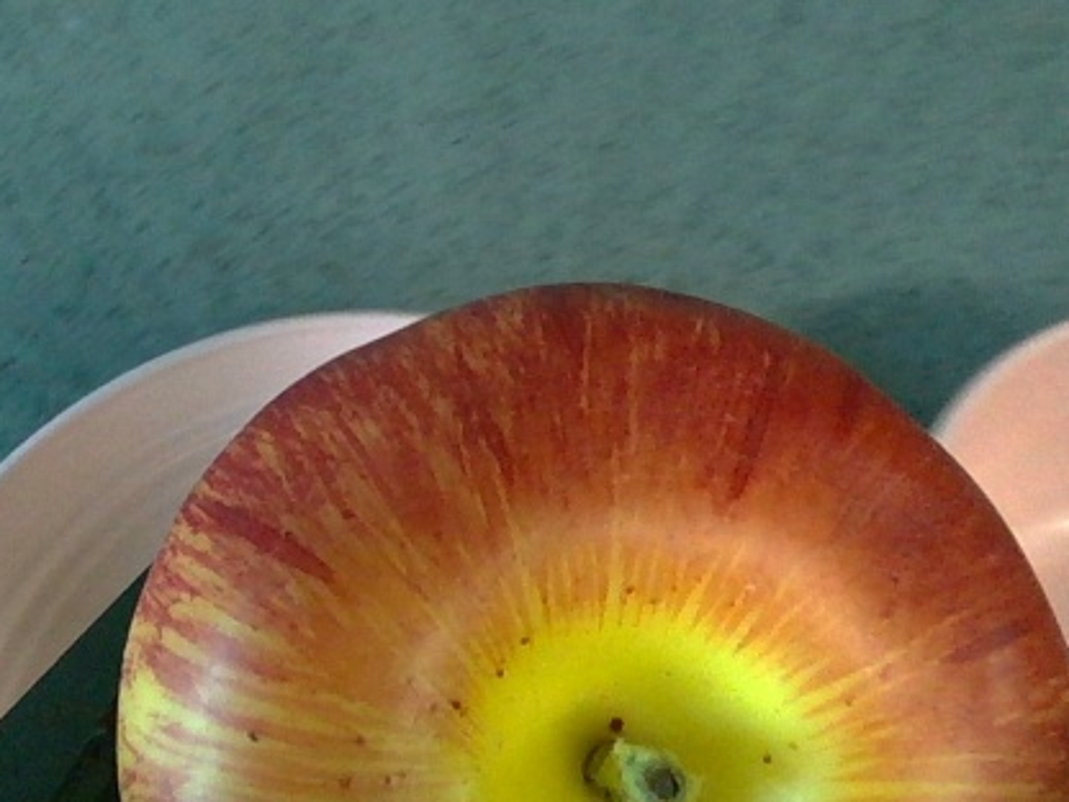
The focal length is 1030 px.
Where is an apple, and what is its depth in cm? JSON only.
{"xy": [579, 618], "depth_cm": 6.6}
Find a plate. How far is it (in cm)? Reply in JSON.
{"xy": [70, 515], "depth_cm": 21.9}
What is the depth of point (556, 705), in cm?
6.6
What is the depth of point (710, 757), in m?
0.066
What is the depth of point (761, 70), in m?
0.299
